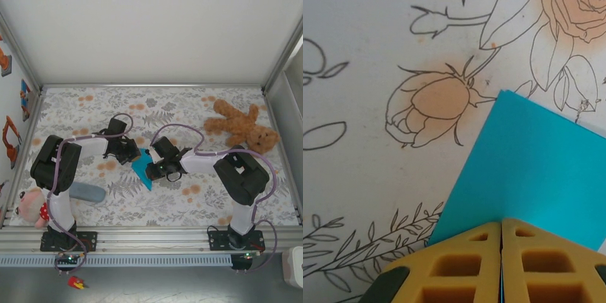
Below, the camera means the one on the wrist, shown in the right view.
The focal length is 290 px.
The paper located at (546, 170) — depth, in cm? Around 9.4 cm
In this picture, the paper located at (546, 170) is left of the gripper or right? Right
Am I supposed to move up or down in my camera frame to point at the paper located at (546, 170)? Up
